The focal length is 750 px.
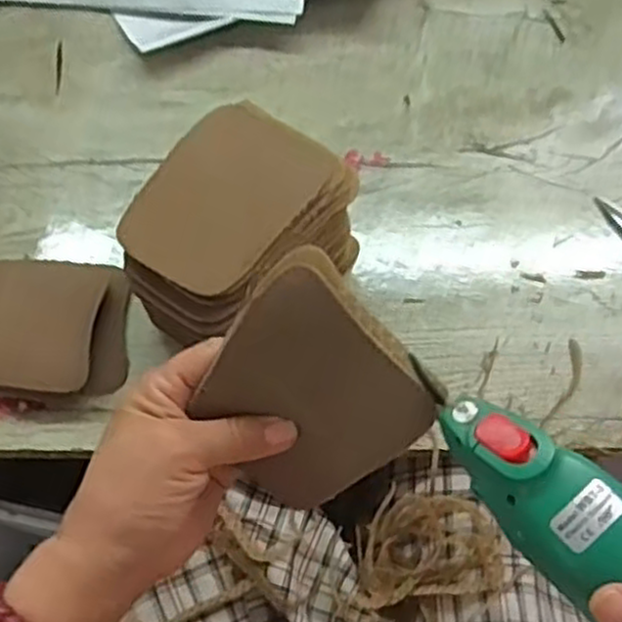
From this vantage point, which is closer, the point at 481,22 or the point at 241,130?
the point at 241,130

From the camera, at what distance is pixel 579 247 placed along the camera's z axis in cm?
52.1

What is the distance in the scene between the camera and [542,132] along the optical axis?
0.575 meters

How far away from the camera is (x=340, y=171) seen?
18.51 inches

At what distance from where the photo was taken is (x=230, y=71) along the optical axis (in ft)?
2.008

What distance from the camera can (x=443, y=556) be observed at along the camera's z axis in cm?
43.7

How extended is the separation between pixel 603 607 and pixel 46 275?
15.87 inches

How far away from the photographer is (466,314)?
0.503 metres

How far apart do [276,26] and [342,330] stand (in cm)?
37.6

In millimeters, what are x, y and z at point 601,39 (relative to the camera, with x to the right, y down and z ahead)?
(225, -200, 612)

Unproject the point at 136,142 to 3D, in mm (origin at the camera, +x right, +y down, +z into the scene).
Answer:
(-123, -114, 591)

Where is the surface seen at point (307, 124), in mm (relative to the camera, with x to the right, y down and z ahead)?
(0, -128, 585)

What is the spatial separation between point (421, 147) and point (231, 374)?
11.59 inches

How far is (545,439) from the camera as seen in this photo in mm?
258

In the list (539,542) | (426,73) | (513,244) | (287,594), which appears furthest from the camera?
(426,73)

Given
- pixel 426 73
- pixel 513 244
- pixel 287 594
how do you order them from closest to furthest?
pixel 287 594 → pixel 513 244 → pixel 426 73

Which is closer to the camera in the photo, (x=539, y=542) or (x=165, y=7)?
(x=539, y=542)

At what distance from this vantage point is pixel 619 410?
0.464 m

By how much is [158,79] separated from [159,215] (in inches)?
7.56

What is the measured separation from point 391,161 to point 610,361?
0.211m

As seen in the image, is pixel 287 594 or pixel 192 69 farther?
pixel 192 69

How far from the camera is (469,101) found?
1.944 ft

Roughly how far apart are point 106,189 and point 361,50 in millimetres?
219
